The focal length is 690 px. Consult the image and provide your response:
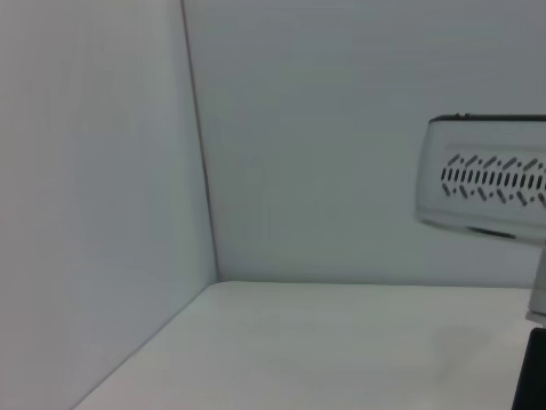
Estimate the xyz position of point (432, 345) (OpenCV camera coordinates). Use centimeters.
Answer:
(15.0, 13.3, 65.6)

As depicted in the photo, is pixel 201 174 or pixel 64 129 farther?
pixel 201 174

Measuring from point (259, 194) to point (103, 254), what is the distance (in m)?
0.23

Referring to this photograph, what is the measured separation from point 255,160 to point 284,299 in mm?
163

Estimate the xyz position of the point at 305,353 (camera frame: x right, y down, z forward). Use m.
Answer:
(0.031, 0.143, 0.663)

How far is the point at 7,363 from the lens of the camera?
528mm

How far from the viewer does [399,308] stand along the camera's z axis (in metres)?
0.74

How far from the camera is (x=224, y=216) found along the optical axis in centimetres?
82.5

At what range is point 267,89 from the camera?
76.1 centimetres

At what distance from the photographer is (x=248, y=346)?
68.8 cm

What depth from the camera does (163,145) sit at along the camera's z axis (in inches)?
28.73

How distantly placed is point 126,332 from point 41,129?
0.736 feet

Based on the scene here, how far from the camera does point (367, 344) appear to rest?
668 mm

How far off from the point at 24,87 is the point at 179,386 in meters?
0.29

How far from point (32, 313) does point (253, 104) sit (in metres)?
0.34

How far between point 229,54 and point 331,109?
0.415 feet

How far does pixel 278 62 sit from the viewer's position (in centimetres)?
74.8

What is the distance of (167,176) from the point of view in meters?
0.74

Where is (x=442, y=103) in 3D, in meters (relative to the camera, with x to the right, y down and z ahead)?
(0.173, -0.104, 0.716)
